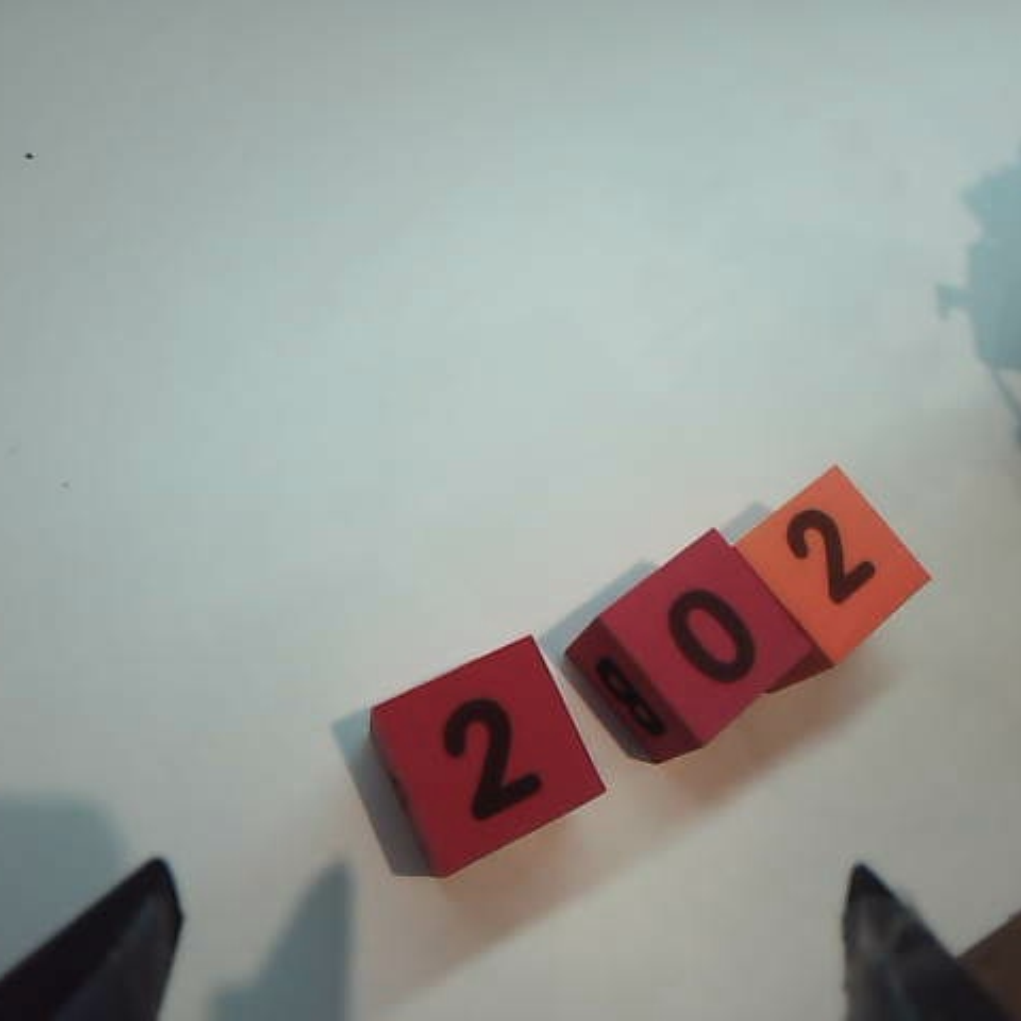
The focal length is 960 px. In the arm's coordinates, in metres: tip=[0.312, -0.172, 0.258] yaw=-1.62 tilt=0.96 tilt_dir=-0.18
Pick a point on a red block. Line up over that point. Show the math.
Red block: at (481, 749)
Going straight down, the gripper lands at: (427, 942)
Gap right in the picture: about 0.009 m
Gap up in the picture: about 0.048 m
Picture right, in the arm's axes = (cos(yaw), sin(yaw)) = (cos(-1.62), sin(-1.62)) = (-0.049, -0.999)
Picture up, in the arm's axes = (-sin(yaw), cos(yaw)) = (0.999, -0.049)
Move = gap right * picture right + gap up * picture up = 0.009 * (-0.049, -0.999) + 0.048 * (0.999, -0.049) = (0.048, -0.011) m
Goal = tip + move = (0.312, -0.172) + (0.048, -0.011) = (0.360, -0.183) m
Length of the move = sqrt(0.048^2 + (-0.011)^2) = 0.049 m
Lined up before the move (within 0.02 m)? 0.049 >= 0.02, so no
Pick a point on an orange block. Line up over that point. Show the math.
Orange block: at (826, 554)
Going straight down, the gripper lands at: (427, 942)
Gap right in the picture: about 0.114 m
Gap up in the picture: about 0.117 m
Picture right, in the arm's axes = (cos(yaw), sin(yaw)) = (cos(-1.62), sin(-1.62)) = (-0.049, -0.999)
Picture up, in the arm's axes = (-sin(yaw), cos(yaw)) = (0.999, -0.049)
Move = gap right * picture right + gap up * picture up = 0.114 * (-0.049, -0.999) + 0.117 * (0.999, -0.049) = (0.111, -0.120) m
Goal = tip + move = (0.312, -0.172) + (0.111, -0.120) = (0.423, -0.292) m
Length of the move = sqrt(0.111^2 + (-0.120)^2) = 0.163 m
Lined up before the move (within 0.02 m)? 0.163 >= 0.02, so no
